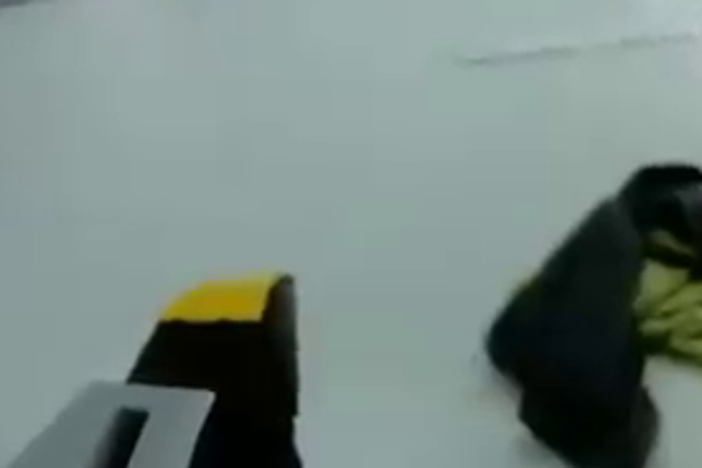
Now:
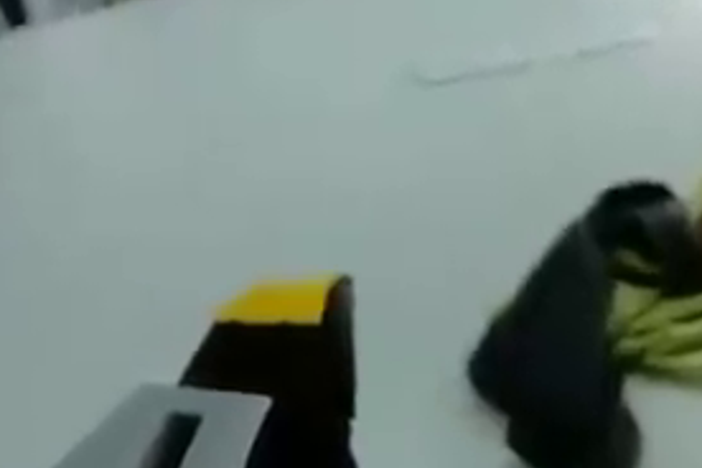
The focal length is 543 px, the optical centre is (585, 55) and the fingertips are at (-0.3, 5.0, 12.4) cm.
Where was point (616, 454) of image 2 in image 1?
[634, 437]
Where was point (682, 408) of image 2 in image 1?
out of view
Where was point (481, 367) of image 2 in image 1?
[502, 338]
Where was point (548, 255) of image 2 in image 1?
[579, 230]
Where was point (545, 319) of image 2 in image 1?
[576, 291]
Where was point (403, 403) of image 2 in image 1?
[415, 374]
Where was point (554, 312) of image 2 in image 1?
[583, 286]
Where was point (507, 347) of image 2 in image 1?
[534, 317]
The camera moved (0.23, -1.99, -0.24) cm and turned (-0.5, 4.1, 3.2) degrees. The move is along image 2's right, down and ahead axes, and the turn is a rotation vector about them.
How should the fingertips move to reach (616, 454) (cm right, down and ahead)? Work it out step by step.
Same point in image 1: (634, 437)
Lens distortion: too large to triangulate
Depth by eye ≈ 20.8 cm
Right of the camera ≈ 1.5 cm
Down from the camera ≈ 19.1 cm
Offset = (right, down, depth) - fingertips = (1.5, 19.1, 20.8) - (-0.3, 5.0, 12.4) = (1.8, 14.1, 8.4) cm
Between the fingers? no
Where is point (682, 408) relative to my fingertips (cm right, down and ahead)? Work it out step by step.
Same point in image 1: out of view, so can't triangulate
Depth by eye ≈ 23.8 cm
Right of the camera ≈ 5.1 cm
Down from the camera ≈ 18.5 cm
Offset = (right, down, depth) - fingertips = (5.1, 18.5, 23.8) - (-0.3, 5.0, 12.4) = (5.4, 13.5, 11.4) cm
Between the fingers? no
